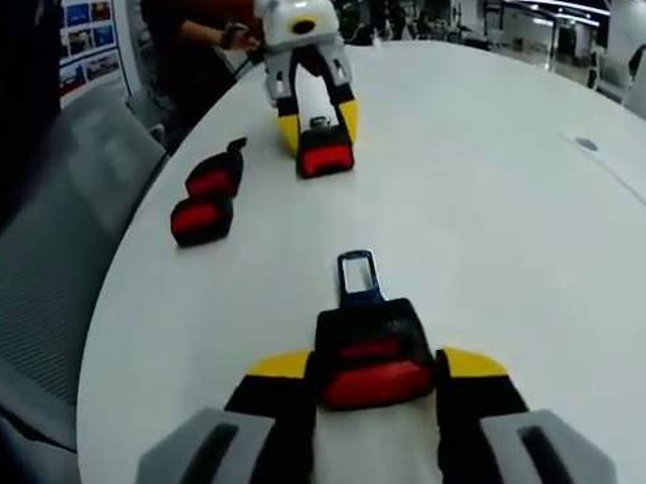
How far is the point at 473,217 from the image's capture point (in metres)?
0.183

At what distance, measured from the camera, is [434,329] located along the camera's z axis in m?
0.133

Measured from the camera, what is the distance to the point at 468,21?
352.0 centimetres

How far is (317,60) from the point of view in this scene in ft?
0.851

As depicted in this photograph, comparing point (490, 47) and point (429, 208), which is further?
point (490, 47)

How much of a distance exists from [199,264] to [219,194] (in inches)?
2.39

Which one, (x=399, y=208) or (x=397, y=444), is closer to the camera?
(x=397, y=444)

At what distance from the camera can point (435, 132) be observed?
0.961 feet

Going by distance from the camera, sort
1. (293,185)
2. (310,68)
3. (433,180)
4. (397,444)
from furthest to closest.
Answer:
1. (310,68)
2. (293,185)
3. (433,180)
4. (397,444)

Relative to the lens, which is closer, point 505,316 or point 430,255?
point 505,316

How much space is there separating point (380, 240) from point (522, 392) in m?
0.133

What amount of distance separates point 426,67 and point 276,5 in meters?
0.586

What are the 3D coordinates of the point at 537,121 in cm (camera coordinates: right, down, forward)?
(32.3, -18.8, 29.8)

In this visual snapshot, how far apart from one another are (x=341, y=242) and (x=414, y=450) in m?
0.139

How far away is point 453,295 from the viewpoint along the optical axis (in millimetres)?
144

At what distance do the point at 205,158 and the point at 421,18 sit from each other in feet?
18.511

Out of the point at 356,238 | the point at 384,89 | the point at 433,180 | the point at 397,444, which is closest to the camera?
the point at 397,444

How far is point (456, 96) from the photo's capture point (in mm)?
390

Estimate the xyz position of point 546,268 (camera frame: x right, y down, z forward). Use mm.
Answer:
(146, 20, 137)

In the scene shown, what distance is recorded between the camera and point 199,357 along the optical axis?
14.6cm

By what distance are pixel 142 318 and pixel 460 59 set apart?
3.461 ft

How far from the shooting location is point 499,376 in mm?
70

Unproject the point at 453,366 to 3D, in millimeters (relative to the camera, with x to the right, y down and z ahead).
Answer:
(45, 46, 84)
